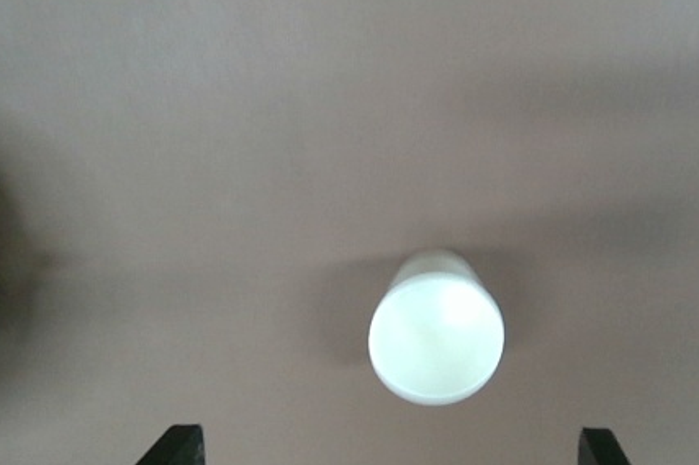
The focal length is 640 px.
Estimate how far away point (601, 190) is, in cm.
42.8
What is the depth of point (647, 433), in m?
0.48
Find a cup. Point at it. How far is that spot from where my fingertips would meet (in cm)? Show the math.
Where the fingertips would meet: at (390, 461), depth ~ 16.4 cm
Cup: at (437, 333), depth ~ 35.1 cm
Ahead = object depth - fingertip depth = 35.1 - 16.4 = 18.7 cm
Right of the fingertips ~ 1.4 cm
Down from the fingertips ~ -0.1 cm
Total distance = sqrt(ahead**2 + right**2 + down**2) = sqrt(18.7**2 + 1.4**2 + (-0.1)**2) = 18.8 cm
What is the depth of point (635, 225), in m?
0.43
